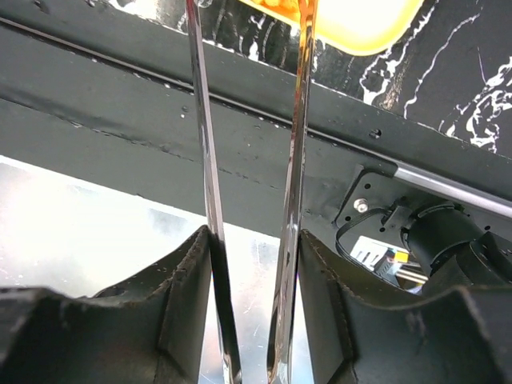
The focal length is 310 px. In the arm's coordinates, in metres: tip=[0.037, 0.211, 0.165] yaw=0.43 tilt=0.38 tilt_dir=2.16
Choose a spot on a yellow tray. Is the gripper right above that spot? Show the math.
Yellow tray: at (358, 27)
Where the gripper would land: (267, 135)
Gap right in the picture ≈ 0.069 m
Gap up in the picture ≈ 0.087 m
Picture right, in the arm's axes = (cos(yaw), sin(yaw)) = (cos(0.43), sin(0.43)) = (0.909, 0.417)
Picture up, in the arm's axes = (-sin(yaw), cos(yaw)) = (-0.417, 0.909)
Move = gap right * picture right + gap up * picture up = 0.069 * (0.909, 0.417) + 0.087 * (-0.417, 0.909) = (0.026, 0.108) m
Target = tip + move = (0.037, 0.211) + (0.026, 0.108) = (0.063, 0.319) m
Distance to move = sqrt(0.026^2 + 0.108^2) = 0.111 m
Lined up (within 0.02 m)? 0.111 >= 0.02, so no
